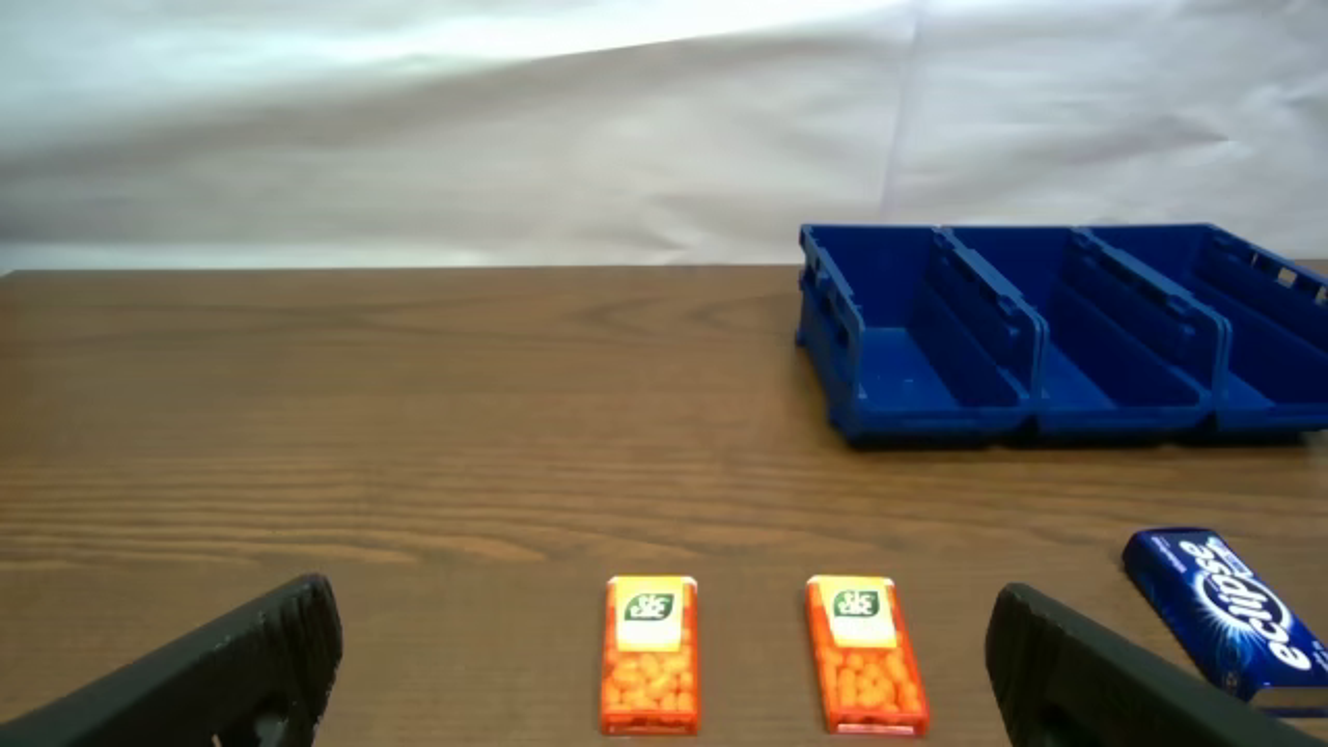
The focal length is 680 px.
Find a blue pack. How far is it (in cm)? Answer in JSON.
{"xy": [1256, 652], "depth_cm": 25.2}
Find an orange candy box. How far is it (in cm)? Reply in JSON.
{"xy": [874, 702], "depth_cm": 24.5}
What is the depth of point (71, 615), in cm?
28.9
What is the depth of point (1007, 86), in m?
0.534
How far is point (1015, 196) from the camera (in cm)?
58.0
